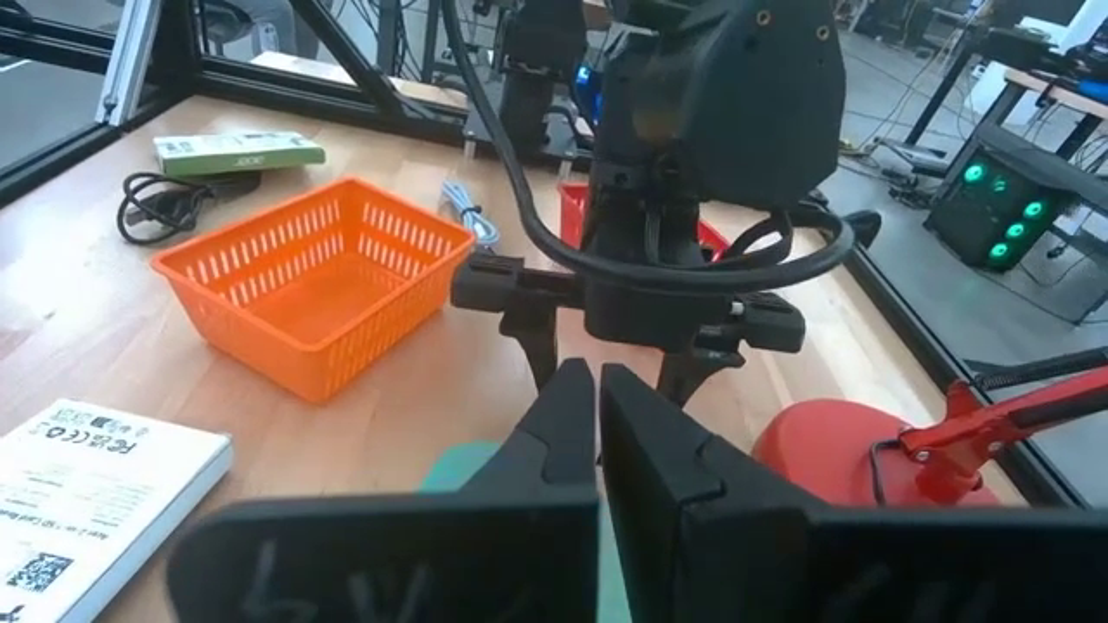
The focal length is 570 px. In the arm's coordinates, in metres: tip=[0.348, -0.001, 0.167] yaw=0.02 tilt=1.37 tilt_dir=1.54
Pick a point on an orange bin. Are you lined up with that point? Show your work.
Orange bin: pixel (314, 282)
Going straight down, the gripper lands: below the picture
Gap right in the picture ≈ -0.144 m
Gap up in the picture ≈ 0.255 m
Picture right, in the arm's axes = (cos(yaw), sin(yaw)) = (cos(0.02), sin(0.02)) = (1.000, 0.020)
Picture up, in the arm's axes = (-sin(yaw), cos(yaw)) = (-0.020, 1.000)
Move = gap right × picture right + gap up × picture up = -0.144 × (1.000, 0.020) + 0.255 × (-0.020, 1.000) = (-0.149, 0.252) m
Target = tip + move = (0.348, -0.001) + (-0.149, 0.252) = (0.199, 0.251) m
Distance to move = √((-0.149)² + 0.252²) = 0.293 m
Lined up (within 0.02 m)? 0.293 ≥ 0.02, so no
